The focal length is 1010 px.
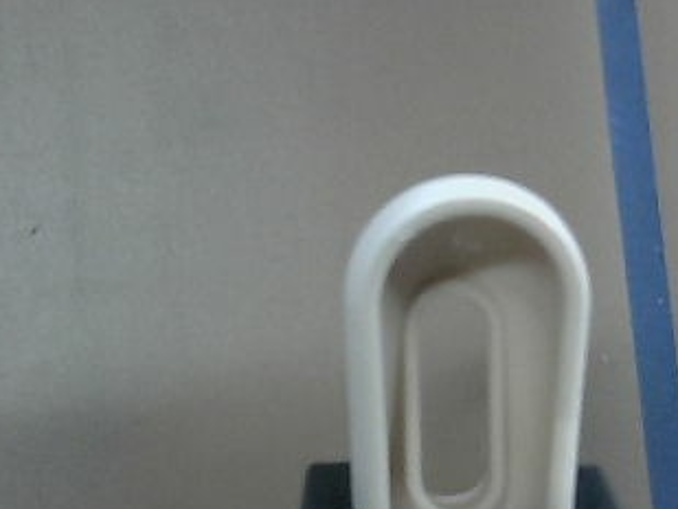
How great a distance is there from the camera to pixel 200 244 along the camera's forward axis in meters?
0.22

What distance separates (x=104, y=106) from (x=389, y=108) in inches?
2.43

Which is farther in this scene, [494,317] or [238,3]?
[238,3]

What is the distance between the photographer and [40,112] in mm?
222

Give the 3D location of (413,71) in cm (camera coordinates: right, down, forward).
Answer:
(1.7, -4.1, 22.6)

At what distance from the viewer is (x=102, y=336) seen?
21.6 centimetres

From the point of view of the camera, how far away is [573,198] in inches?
8.79

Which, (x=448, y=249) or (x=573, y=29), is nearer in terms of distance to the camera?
(x=448, y=249)

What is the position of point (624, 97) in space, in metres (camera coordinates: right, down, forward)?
(0.064, -0.035, 0.227)

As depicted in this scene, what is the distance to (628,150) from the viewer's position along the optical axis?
0.23 metres

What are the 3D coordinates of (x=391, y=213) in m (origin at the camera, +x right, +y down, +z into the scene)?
(0.007, -0.005, 0.137)

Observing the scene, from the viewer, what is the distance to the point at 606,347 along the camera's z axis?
0.718 ft

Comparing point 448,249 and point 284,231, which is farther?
point 284,231

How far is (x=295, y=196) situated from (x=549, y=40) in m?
0.07

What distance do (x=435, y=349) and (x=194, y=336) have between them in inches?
2.02

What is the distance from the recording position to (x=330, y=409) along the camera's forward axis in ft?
0.70

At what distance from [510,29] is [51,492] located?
0.14 m

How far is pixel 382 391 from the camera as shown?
138 mm

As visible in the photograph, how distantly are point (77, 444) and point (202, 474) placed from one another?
2.7 centimetres

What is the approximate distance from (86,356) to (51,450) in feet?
0.07

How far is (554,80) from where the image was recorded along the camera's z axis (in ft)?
0.74
